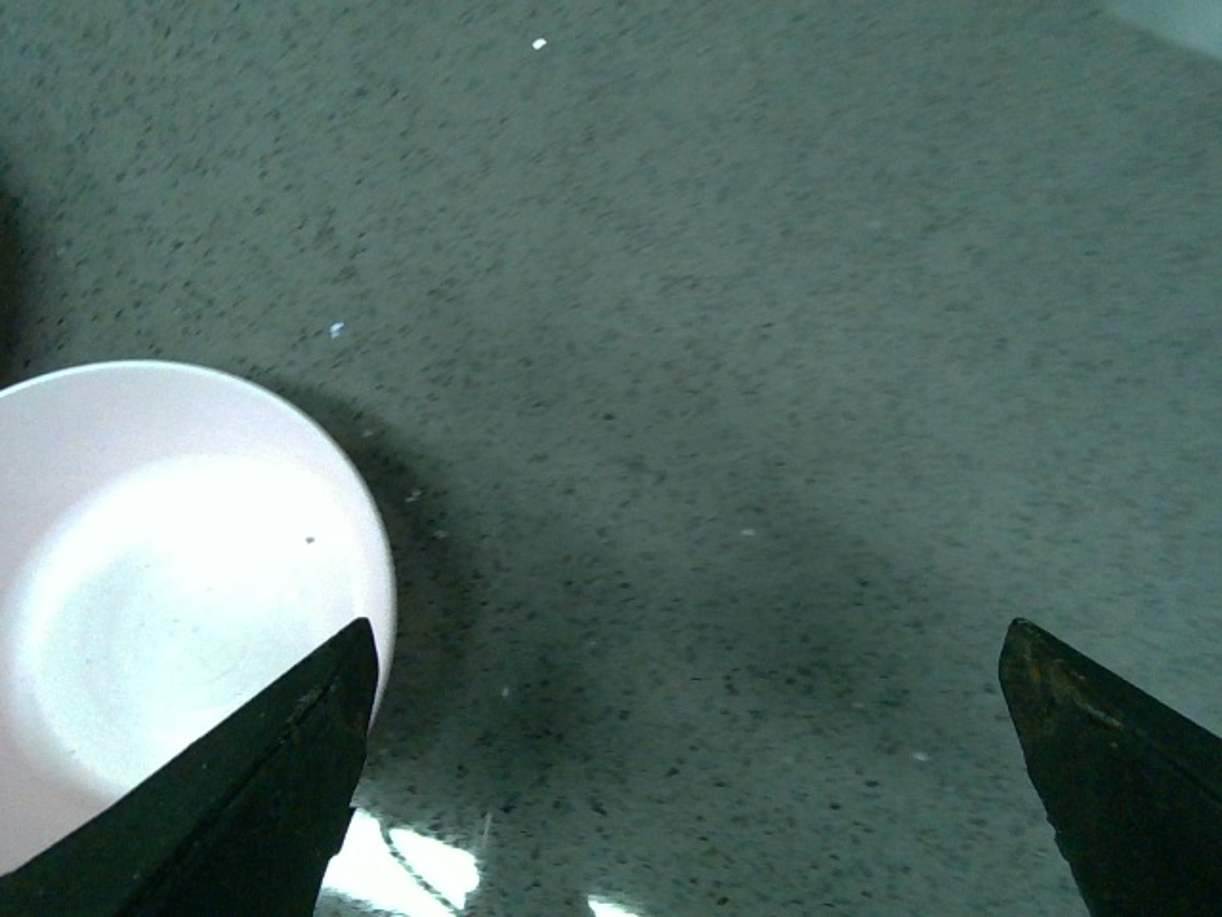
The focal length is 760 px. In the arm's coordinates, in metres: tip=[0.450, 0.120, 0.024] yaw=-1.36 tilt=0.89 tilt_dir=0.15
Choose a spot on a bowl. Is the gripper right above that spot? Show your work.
Bowl: at (163, 595)
Spot straight below the gripper: (599, 699)
Gap right in the picture ≈ -0.122 m
Gap up in the picture ≈ 0.024 m
Picture right, in the arm's axes = (cos(yaw), sin(yaw)) = (cos(-1.36), sin(-1.36)) = (0.209, -0.978)
Picture up, in the arm's axes = (-sin(yaw), cos(yaw)) = (0.978, 0.209)
Move = gap right × picture right + gap up × picture up = -0.122 × (0.209, -0.978) + 0.024 × (0.978, 0.209) = (-0.002, 0.124) m
New position = tip + move = (0.450, 0.120) + (-0.002, 0.124) = (0.448, 0.244) m
Length of the move = √((-0.002)² + 0.124²) = 0.124 m
Lined up (within 0.02 m)? 0.124 ≥ 0.02, so no
